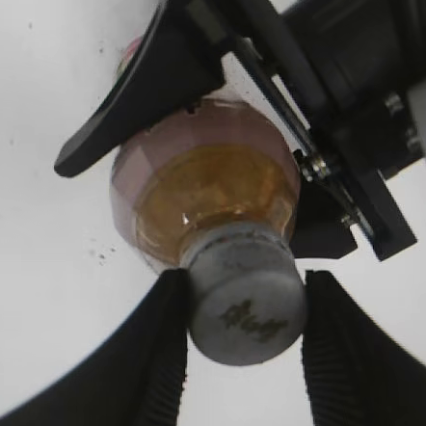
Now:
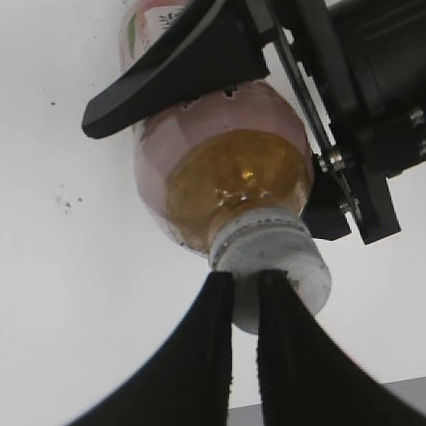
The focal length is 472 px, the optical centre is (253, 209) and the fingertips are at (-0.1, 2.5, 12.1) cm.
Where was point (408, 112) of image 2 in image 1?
[382, 99]
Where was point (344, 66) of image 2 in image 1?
[303, 65]
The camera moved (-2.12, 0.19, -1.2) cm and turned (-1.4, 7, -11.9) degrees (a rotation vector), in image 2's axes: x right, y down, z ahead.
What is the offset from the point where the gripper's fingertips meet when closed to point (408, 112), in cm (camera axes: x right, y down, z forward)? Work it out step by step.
Match in image 1: (382, 99)
Lens distortion: small
Without the rotation = (382, 99) rotated by (1.4, -7, 11.9) degrees = (343, 113)
Parallax in x = 343 − 408 = -65 px
Pixels from centre = 343 − 253 = 90 px
Depth = (focal length × move right − pixels from centre × move ahead) ÷ parallax = (472 × (-2.12) − 90 × (-1.2)) ÷ (-65) = (-1000.64 − (-108)) ÷ (-65) = -892.64 ÷ (-65) = 13.7 cm
Right of the camera = (x − centre x) × depth ÷ focal length = (408 − 253) × 13.7 ÷ 472 = 4.5 cm
Down from the camera = (y − centre y) × depth ÷ focal length = (112 − 209) × 13.7 ÷ 472 = -2.8 cm
From the fingertips = (right, down, depth) − fingertips = (4.5, -2.8, 13.7) − (-0.1, 2.5, 12.1) = (4.6, -5.3, 1.6) cm
Is that point where the fingertips would close? no
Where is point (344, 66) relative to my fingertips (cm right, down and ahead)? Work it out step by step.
Match in image 1: (303, 65)
Lens distortion: small
Without the rotation = (303, 65) rotated by (1.4, -7, 11.9) degrees = (275, 61)
Parallax in x = 275 − 344 = -69 px
Pixels from centre = 275 − 253 = 22 px
Depth = (focal length × move right − pixels from centre × move ahead) ÷ parallax = (472 × (-2.12) − 22 × (-1.2)) ÷ (-69) = (-1000.64 − (-26.4)) ÷ (-69) = -974.24 ÷ (-69) = 14.1 cm
Right of the camera = (x − centre x) × depth ÷ focal length = (344 − 253) × 14.1 ÷ 472 = 2.7 cm
Down from the camera = (y − centre y) × depth ÷ focal length = (66 − 209) × 14.1 ÷ 472 = -4.3 cm
From the fingertips = (right, down, depth) − fingertips = (2.7, -4.3, 14.1) − (-0.1, 2.5, 12.1) = (2.8, -6.8, 2.0) cm
Is that point where the fingertips would close? no
